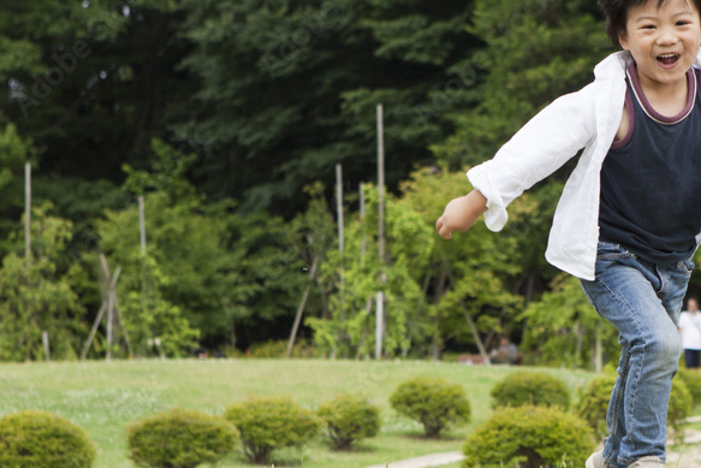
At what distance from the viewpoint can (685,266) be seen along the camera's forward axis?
4.10m

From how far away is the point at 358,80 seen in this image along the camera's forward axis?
32842 millimetres

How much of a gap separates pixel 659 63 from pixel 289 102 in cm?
3041

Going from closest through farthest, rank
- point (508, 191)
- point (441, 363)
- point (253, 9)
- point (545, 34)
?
point (508, 191), point (441, 363), point (545, 34), point (253, 9)

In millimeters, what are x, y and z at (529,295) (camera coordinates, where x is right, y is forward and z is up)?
(4637, 27399, -1587)

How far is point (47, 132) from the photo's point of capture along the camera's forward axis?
34.9m

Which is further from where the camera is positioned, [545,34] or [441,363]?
[545,34]

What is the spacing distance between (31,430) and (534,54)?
20395 millimetres

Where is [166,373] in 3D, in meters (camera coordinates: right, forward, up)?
(-2.82, 16.53, -2.15)

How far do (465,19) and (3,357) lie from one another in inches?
639

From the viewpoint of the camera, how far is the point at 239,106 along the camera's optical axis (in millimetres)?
34424

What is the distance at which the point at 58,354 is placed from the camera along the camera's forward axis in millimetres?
22711

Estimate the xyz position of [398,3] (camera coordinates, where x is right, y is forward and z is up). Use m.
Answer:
(1.43, 31.55, 6.81)

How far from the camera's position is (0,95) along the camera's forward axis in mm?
34224

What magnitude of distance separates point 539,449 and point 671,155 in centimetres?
539

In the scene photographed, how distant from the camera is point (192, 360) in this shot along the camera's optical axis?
1951cm

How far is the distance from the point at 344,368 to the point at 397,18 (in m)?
16.3

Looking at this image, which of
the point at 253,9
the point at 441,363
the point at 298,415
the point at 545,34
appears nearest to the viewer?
the point at 298,415

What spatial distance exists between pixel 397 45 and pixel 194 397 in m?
17.6

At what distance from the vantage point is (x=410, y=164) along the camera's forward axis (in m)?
31.5

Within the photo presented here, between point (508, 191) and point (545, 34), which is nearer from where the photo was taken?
point (508, 191)

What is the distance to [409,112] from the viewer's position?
30488 millimetres

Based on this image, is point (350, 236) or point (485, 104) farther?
point (485, 104)
